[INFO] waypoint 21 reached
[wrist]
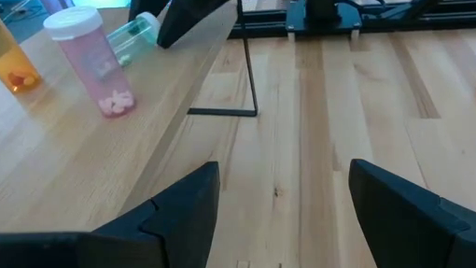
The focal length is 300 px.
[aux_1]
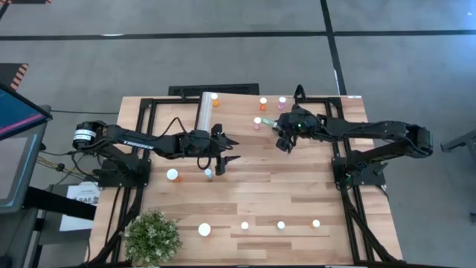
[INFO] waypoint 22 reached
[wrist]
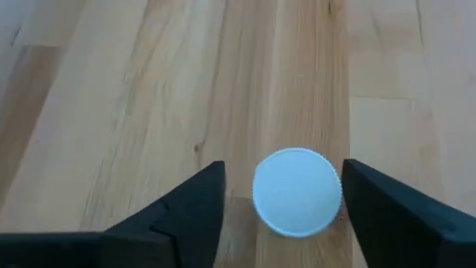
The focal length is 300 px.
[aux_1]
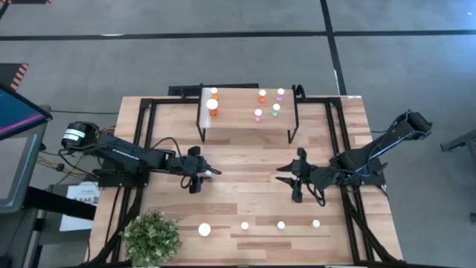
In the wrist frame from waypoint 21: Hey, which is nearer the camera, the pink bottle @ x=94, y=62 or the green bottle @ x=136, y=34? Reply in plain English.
Looks like the pink bottle.
